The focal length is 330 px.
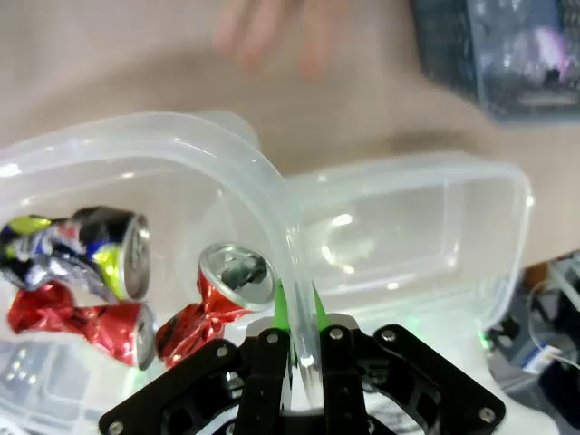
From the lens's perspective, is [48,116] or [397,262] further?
[397,262]

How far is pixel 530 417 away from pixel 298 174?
0.556 metres

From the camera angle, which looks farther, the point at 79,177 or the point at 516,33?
the point at 79,177

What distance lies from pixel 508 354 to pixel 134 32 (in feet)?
6.476

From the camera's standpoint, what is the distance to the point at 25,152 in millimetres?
294

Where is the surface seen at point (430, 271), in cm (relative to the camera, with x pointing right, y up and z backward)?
(18.4, -6.2, -40.3)

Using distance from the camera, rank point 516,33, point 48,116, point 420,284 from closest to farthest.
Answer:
point 516,33 → point 48,116 → point 420,284

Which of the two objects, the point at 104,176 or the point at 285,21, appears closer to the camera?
the point at 285,21

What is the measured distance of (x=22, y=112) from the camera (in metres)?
0.274

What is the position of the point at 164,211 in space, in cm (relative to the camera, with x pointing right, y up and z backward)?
(-13.4, 1.3, -33.0)

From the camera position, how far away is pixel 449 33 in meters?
0.198

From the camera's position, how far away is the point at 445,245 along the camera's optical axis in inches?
15.05

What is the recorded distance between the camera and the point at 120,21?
24.1 centimetres

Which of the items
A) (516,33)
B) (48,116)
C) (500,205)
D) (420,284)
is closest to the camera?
(516,33)

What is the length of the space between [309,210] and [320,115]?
10.3 cm

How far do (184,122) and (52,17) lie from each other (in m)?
0.202

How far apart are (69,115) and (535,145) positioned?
0.539 meters

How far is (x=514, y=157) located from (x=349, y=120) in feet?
0.695

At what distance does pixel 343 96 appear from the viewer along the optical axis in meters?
0.292

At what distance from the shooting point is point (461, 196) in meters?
0.348

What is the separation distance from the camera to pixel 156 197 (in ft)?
1.055

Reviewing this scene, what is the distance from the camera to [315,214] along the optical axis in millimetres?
355

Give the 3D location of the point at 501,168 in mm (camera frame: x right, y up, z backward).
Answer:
(181, 48, -239)
